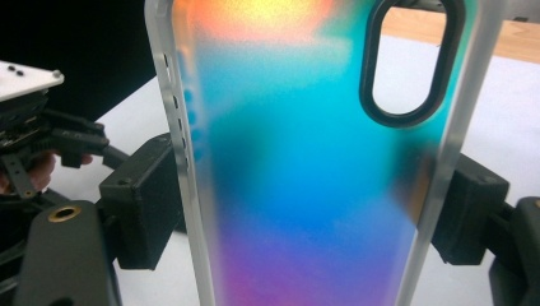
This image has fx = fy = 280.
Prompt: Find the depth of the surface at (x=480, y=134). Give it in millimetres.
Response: 260

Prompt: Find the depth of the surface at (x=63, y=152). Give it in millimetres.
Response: 278

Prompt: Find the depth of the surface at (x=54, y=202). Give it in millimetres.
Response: 220

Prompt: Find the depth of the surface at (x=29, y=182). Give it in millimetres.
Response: 223

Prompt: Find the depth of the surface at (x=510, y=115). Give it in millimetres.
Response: 263

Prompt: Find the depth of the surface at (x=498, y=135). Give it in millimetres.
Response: 254

